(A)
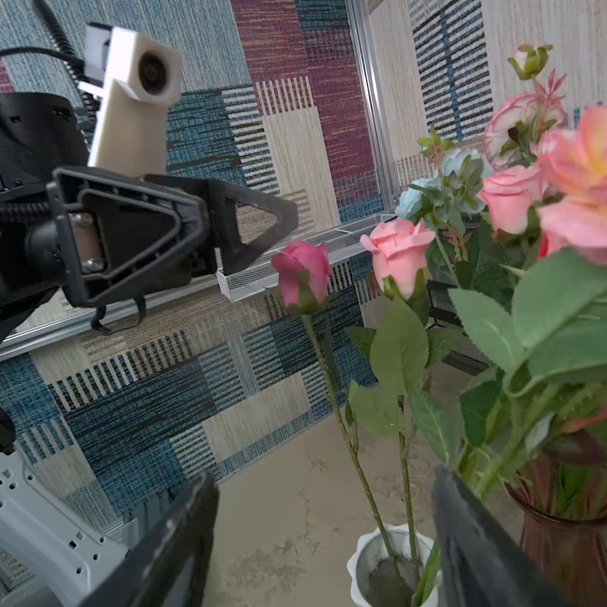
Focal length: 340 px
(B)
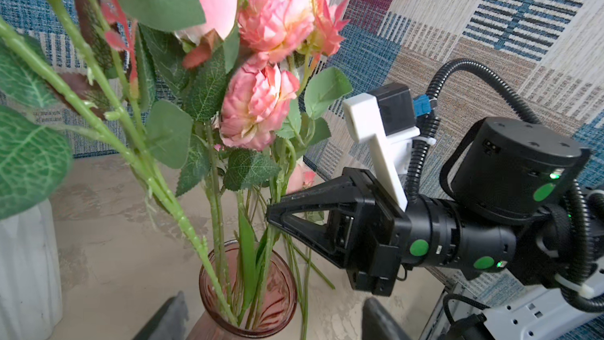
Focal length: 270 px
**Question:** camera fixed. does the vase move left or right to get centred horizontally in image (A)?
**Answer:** left

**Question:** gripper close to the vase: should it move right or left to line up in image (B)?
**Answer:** left

